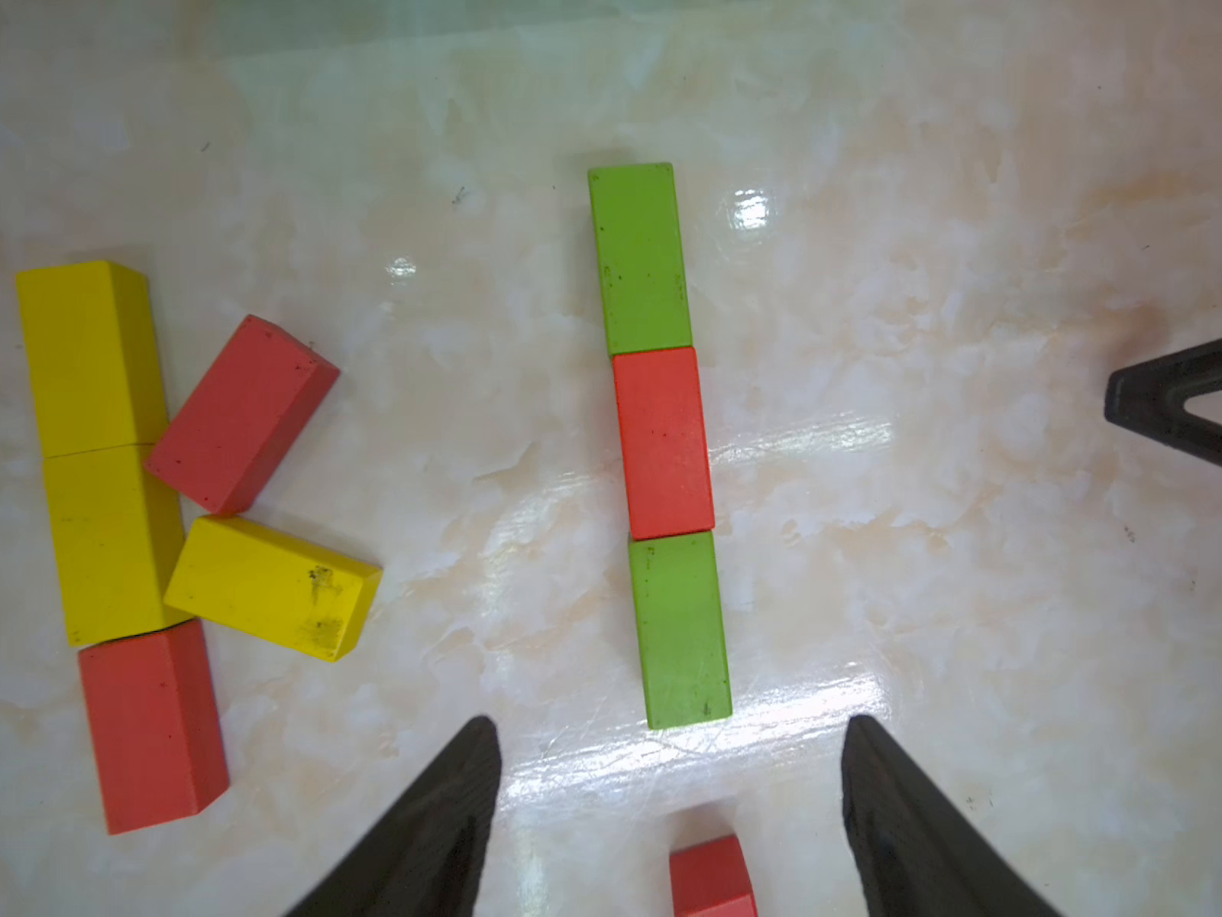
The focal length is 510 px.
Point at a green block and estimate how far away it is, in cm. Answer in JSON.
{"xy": [681, 630], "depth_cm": 17.6}
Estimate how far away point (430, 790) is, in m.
0.074
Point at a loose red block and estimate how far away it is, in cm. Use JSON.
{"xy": [712, 877], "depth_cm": 18.4}
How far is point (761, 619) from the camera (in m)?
0.206
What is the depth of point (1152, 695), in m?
0.221
